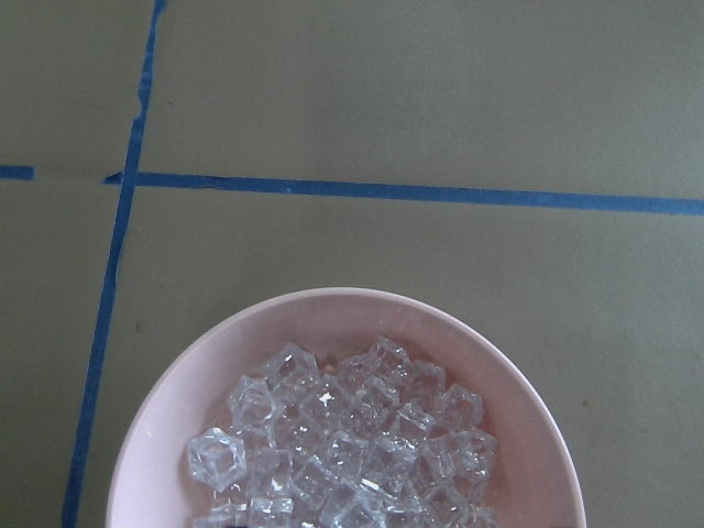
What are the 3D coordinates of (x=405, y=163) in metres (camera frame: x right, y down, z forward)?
(0.035, -0.067, 0.342)

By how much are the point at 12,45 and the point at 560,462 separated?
46.2cm

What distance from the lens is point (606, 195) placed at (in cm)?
32.8

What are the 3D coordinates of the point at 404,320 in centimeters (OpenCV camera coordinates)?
(2.5, 2.8, 24.6)

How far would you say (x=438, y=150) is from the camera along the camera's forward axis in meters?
0.342

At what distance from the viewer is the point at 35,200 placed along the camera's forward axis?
361mm

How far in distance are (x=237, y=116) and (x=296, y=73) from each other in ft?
0.170

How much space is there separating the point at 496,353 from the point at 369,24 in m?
0.258

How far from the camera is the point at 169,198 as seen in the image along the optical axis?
351 mm

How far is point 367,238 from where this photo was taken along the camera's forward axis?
334 millimetres

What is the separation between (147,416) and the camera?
0.230 meters

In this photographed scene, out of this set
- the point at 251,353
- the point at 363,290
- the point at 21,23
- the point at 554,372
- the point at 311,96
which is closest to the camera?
the point at 363,290

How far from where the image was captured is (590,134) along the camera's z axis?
1.100ft

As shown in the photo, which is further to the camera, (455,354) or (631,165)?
(631,165)

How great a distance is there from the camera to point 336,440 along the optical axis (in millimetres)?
267

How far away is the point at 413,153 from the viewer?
0.343 meters

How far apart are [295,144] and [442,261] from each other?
12.9 centimetres

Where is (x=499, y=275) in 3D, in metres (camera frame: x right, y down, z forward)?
(0.093, 0.008, 0.323)

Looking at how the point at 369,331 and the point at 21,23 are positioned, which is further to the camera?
the point at 21,23

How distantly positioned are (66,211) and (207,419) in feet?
0.620

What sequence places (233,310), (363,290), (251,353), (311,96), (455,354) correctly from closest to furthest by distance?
(363,290), (455,354), (251,353), (233,310), (311,96)

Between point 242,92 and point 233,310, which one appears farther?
point 242,92

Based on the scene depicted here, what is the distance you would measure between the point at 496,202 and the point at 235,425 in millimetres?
210
